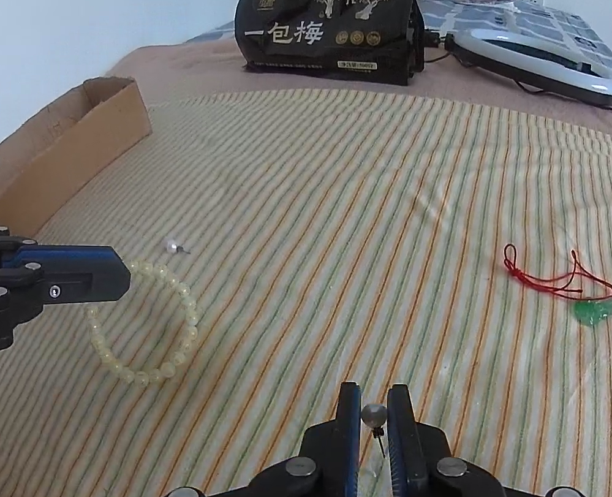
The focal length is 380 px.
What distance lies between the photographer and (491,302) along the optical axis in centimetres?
17.5

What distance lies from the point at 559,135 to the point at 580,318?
20.3cm

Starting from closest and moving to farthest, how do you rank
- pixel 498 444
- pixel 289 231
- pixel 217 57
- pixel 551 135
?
pixel 498 444
pixel 289 231
pixel 551 135
pixel 217 57

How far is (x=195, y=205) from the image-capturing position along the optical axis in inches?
10.51

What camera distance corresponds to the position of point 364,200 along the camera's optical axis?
24.0cm

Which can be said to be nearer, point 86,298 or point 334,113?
point 86,298

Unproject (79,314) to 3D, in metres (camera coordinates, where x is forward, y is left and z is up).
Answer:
(0.214, 0.151, -0.037)

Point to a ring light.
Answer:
[542, 59]

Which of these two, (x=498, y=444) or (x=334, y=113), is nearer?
(x=498, y=444)

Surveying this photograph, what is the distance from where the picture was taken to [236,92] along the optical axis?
0.400 meters

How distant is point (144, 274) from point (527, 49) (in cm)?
61.7

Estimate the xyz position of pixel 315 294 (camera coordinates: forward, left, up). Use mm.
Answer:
(196, -5, -24)

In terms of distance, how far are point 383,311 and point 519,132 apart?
222 mm

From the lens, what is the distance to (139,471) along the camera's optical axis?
0.464ft

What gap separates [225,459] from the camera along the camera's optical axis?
142 mm

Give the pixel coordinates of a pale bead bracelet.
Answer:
(162, 323)

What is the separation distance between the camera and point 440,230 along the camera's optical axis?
0.213m

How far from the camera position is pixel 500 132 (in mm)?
285

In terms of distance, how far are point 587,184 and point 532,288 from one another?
129 mm

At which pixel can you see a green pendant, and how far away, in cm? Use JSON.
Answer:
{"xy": [595, 311], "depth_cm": 15.8}

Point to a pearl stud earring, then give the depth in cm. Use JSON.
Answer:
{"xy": [374, 413], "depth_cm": 10.8}
